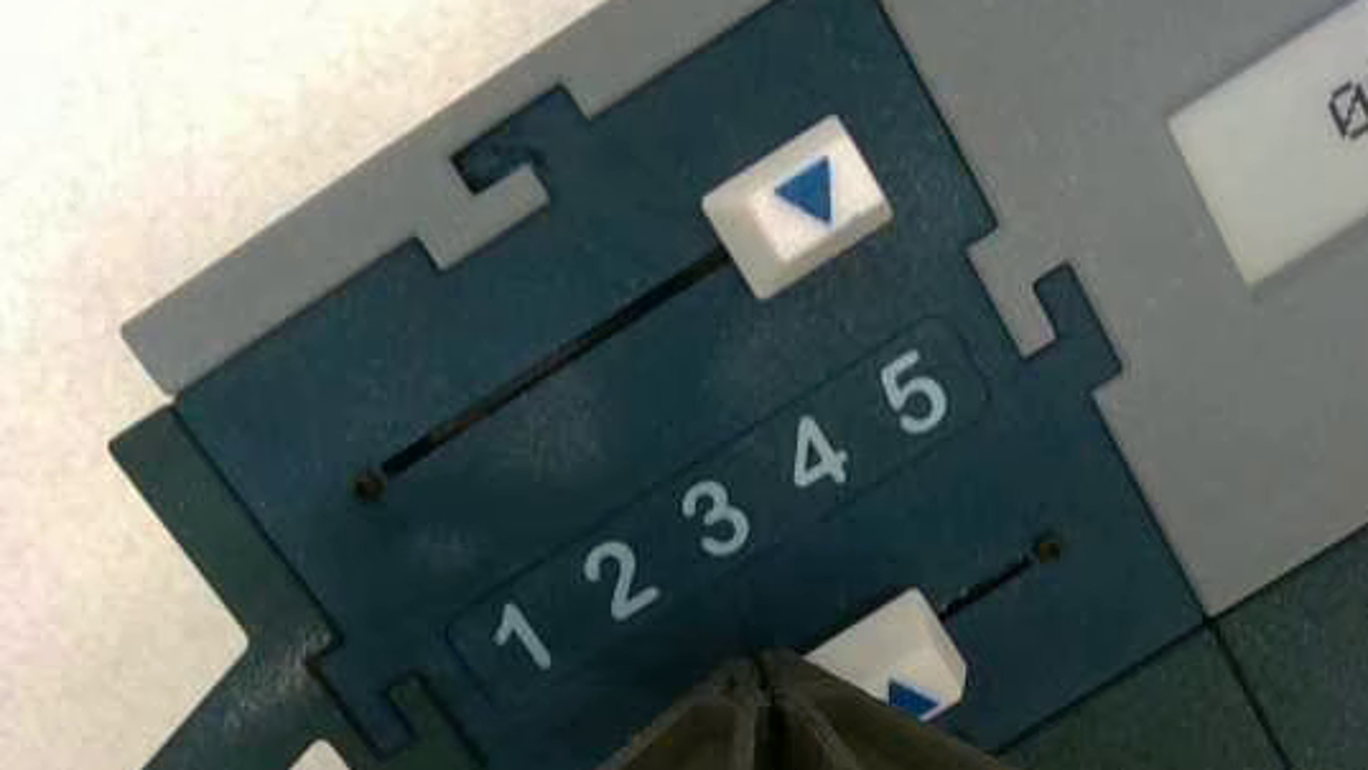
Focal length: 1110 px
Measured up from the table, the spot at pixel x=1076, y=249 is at 89 millimeters.
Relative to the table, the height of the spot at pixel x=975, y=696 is 90 millimeters.
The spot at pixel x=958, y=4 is 88 millimeters above the table.
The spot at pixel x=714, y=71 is 89 millimeters above the table.
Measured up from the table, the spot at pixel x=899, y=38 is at 88 millimeters.
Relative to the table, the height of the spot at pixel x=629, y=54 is 89 millimeters.
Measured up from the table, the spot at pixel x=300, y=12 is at 0 millimeters.
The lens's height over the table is 229 millimeters.
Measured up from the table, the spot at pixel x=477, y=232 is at 89 millimeters.
